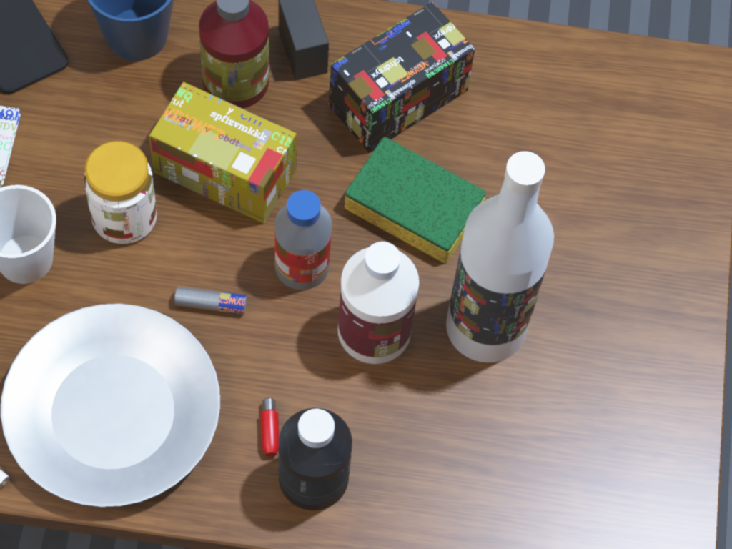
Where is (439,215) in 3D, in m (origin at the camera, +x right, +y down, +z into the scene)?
(0.070, -0.056, 1.722)

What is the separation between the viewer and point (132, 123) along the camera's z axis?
5.868 feet

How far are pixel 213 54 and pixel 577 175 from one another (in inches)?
14.72

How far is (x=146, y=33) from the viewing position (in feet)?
5.79

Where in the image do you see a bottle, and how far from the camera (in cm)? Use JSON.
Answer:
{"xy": [314, 458], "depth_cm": 153.5}

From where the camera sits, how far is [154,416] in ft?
5.42

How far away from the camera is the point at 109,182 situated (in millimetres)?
1647

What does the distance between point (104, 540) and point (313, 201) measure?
2.670ft

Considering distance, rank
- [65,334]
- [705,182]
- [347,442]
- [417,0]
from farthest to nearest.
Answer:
[417,0] → [705,182] → [65,334] → [347,442]

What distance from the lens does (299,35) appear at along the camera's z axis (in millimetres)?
1776

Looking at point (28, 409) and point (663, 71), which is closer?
point (28, 409)

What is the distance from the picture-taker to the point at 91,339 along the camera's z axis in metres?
1.67

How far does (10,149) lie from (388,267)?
0.43m

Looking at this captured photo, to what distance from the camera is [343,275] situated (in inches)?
63.22

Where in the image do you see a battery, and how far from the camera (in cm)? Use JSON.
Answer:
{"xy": [210, 299], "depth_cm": 168.9}

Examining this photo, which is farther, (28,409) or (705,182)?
(705,182)

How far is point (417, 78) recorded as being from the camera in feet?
5.69

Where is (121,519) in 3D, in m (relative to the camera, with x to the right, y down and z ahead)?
(-0.216, 0.216, 1.611)

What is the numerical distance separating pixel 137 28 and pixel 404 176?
0.29 metres
